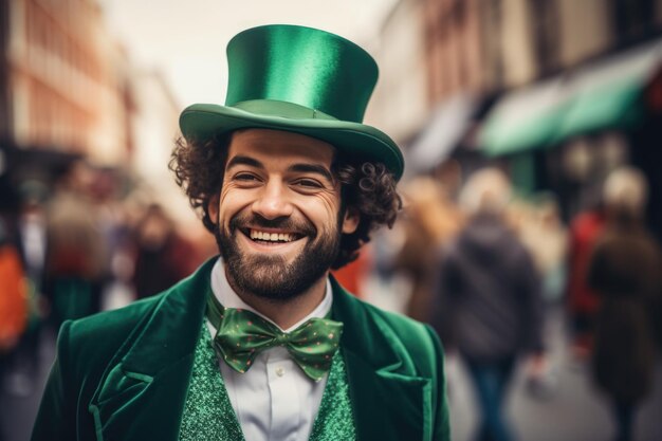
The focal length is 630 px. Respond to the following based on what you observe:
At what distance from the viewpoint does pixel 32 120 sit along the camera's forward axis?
24.7 meters

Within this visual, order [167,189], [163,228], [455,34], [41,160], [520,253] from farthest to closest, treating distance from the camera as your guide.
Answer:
[455,34] > [41,160] > [167,189] > [163,228] > [520,253]

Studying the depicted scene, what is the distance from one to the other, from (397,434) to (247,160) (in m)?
0.91

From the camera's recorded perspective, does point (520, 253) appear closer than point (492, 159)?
Yes

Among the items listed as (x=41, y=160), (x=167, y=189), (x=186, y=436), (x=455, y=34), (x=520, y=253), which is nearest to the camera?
(x=186, y=436)

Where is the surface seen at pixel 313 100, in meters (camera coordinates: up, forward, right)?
(0.34, 1.81, -0.05)

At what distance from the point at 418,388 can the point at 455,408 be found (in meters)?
4.32

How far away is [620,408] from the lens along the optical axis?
4.84 meters

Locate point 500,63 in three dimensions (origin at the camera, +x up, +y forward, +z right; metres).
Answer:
(4.53, 18.23, 4.91)

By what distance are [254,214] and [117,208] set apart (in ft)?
50.6

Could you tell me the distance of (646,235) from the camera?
16.6 feet

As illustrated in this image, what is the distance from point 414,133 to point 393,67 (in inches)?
408

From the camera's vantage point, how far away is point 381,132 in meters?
1.86

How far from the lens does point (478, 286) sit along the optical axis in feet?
15.3

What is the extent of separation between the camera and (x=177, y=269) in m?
5.73

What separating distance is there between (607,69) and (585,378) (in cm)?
739

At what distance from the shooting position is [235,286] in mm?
1909

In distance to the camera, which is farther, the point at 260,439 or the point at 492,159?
the point at 492,159

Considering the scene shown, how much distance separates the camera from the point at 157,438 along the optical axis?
1676 millimetres

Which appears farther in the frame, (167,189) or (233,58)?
(167,189)

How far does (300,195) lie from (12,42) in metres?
22.9

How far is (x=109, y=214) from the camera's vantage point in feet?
36.4

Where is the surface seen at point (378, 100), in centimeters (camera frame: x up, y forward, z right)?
(856, 4516, 337)
